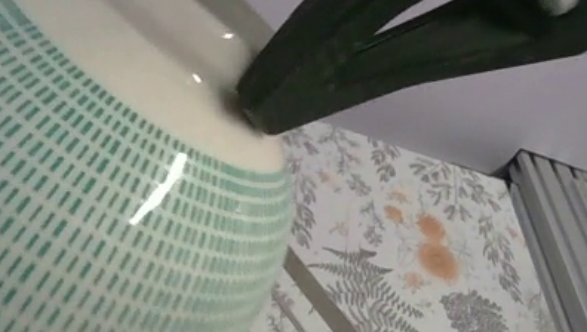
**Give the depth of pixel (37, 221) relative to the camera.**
About 9.5 centimeters

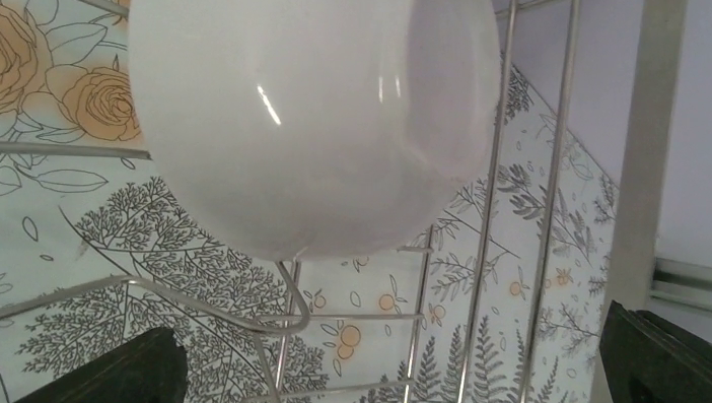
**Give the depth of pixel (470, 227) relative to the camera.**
About 23.9 centimeters

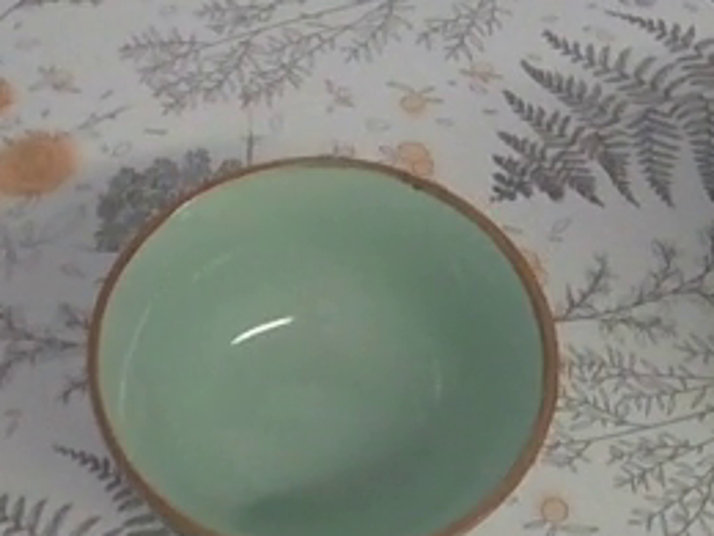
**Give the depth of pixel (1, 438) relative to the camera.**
About 37.1 centimeters

